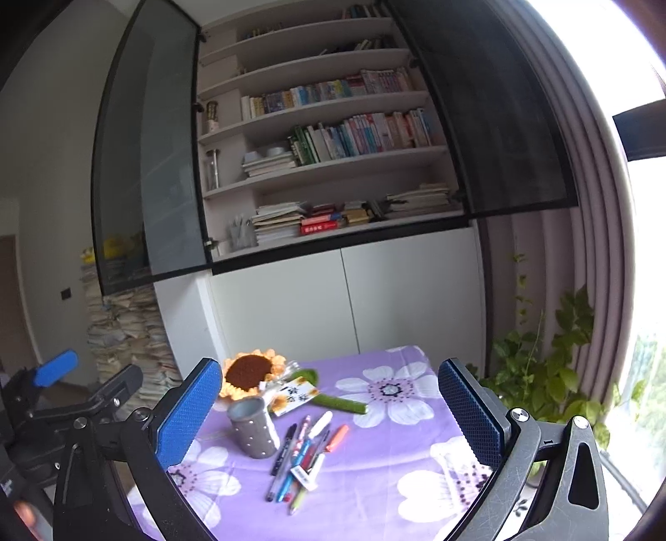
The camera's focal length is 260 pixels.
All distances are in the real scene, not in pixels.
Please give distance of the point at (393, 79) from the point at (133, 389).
137.7 cm
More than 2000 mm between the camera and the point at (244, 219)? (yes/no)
no
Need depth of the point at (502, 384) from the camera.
52.2 cm
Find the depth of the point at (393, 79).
90.7 cm
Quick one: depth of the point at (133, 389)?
12.2 cm
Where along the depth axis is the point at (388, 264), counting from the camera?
89.5 cm
